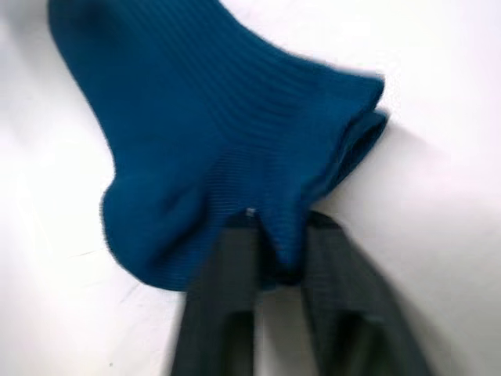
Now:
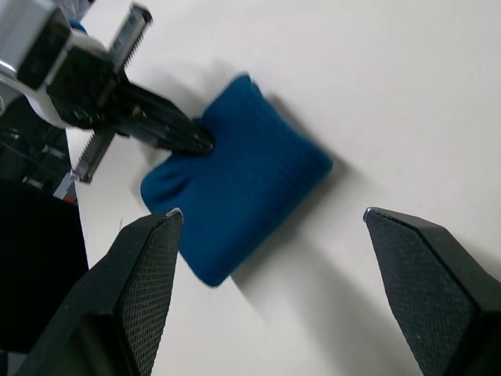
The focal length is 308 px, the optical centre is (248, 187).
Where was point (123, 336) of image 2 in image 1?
on the gripper
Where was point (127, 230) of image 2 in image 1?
on the gripper
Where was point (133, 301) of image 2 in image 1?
on the gripper
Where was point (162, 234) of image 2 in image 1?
on the gripper
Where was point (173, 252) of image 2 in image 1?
on the gripper
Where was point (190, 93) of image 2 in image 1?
out of view
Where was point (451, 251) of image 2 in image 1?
on the gripper
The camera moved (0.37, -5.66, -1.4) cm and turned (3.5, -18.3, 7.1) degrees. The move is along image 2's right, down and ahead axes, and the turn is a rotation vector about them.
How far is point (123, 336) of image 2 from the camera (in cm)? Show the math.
In image 1: it moves with the camera, so can't triangulate
Estimated depth ≈ 5.9 cm
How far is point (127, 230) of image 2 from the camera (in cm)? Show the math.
In image 1: it moves with the camera, so can't triangulate
Estimated depth ≈ 7.7 cm
